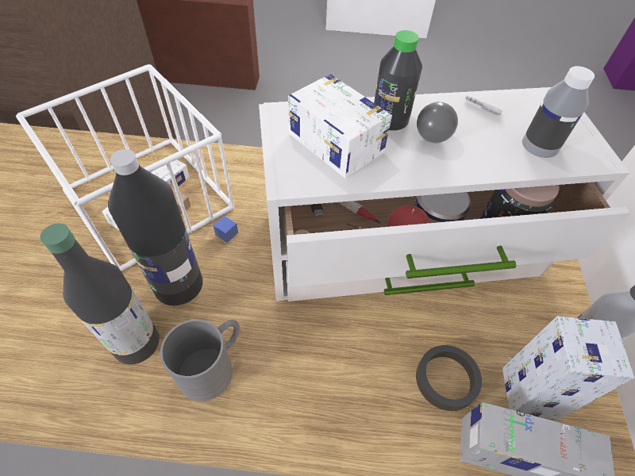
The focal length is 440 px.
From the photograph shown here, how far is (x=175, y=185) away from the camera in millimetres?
757

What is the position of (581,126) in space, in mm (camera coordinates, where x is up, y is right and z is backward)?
(170, 403, -676)

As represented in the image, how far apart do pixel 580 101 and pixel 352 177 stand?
0.997 ft

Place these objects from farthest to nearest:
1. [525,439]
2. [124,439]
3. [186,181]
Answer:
[186,181]
[124,439]
[525,439]

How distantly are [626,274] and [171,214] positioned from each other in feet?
2.94

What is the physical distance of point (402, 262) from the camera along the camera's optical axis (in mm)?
624

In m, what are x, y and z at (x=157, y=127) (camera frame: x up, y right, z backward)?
(0.436, -0.630, -1.742)

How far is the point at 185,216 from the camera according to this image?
2.708 feet

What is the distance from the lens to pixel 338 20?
2.46 metres

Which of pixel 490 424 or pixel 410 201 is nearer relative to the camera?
pixel 490 424

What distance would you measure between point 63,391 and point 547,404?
2.368 feet

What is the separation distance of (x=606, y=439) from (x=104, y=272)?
26.98 inches

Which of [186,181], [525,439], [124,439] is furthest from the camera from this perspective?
[186,181]

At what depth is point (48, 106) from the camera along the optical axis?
2.571ft

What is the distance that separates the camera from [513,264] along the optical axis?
0.60 m

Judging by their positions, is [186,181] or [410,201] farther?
[186,181]

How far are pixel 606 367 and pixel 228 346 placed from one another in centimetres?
52.0

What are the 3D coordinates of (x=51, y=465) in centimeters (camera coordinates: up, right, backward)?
(-60.7, -70.9, -118.2)

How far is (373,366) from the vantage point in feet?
2.37

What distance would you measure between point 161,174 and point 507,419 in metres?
0.75

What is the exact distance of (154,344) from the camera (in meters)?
0.72

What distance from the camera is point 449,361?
2.401 feet

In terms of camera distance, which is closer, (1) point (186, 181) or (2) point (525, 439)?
(2) point (525, 439)
